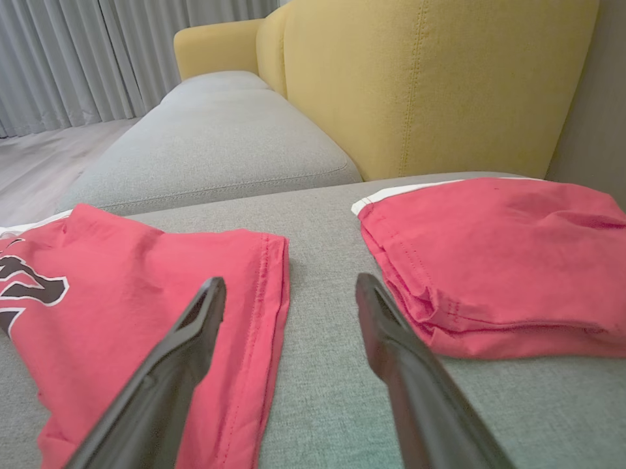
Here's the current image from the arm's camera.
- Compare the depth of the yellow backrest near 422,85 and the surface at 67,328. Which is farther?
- The yellow backrest near 422,85 is farther.
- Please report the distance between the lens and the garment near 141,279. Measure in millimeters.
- Somewhere near 202 millimeters.
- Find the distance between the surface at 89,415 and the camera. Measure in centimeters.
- 12.7 centimeters.
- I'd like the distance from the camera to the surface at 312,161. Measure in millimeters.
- I'd estimate 596 millimeters.
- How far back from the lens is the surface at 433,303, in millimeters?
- 181 millimeters from the camera.
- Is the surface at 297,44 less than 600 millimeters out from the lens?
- no
